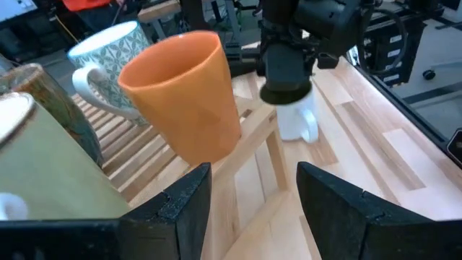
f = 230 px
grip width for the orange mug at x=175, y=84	8 centimeters
